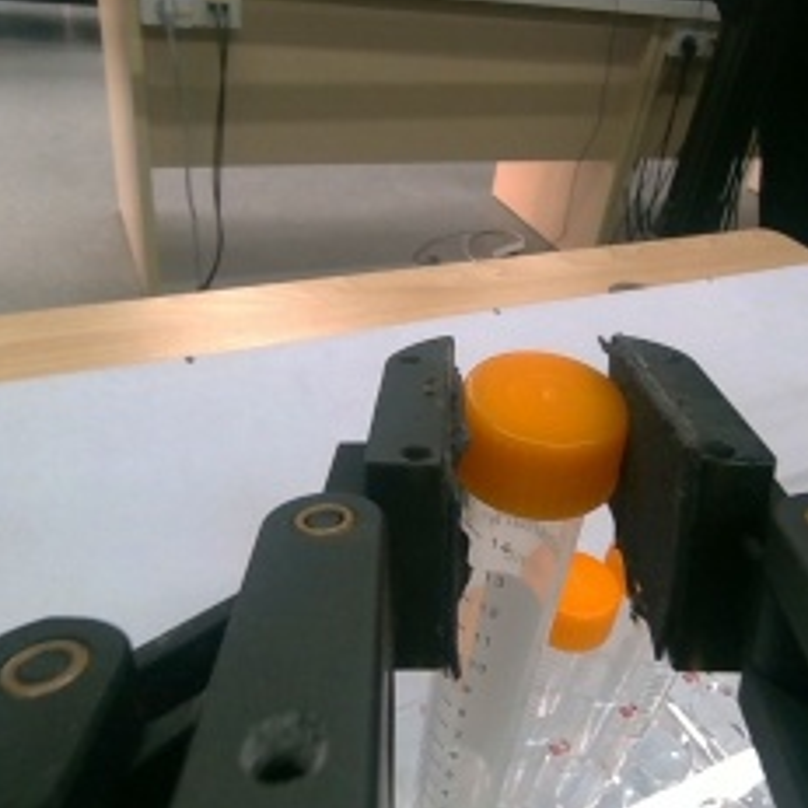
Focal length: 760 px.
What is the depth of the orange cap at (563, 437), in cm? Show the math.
Physical span ≈ 2.0 cm
Opposite edges: (469, 430), (623, 443)
Span in pixels = √((623 − 469)² + (443 − 430)²) = 155 px
Distance from the camera = focal length × physical span / span in pixels = 760 × 2.0 / 155 = 9.8 cm
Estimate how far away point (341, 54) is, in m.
1.483
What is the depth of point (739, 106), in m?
1.499
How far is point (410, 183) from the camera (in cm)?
250.6
